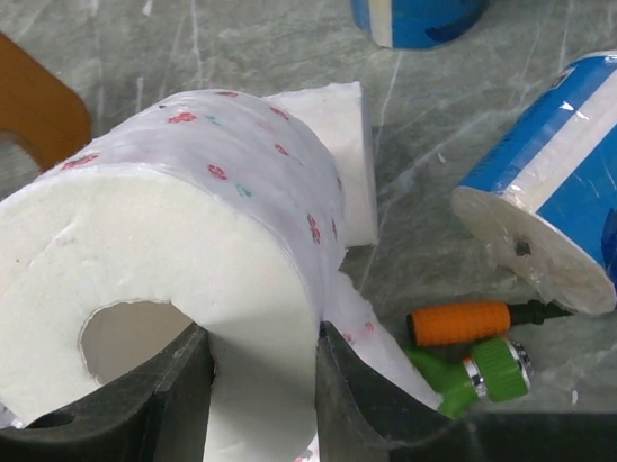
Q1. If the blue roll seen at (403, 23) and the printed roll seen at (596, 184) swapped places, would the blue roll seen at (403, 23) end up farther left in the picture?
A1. no

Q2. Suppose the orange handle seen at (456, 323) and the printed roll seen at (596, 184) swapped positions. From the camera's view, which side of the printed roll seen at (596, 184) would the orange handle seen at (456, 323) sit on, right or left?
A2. right

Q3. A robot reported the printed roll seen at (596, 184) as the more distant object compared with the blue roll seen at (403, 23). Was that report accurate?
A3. no

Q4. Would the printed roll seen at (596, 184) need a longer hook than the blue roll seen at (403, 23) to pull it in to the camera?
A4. no

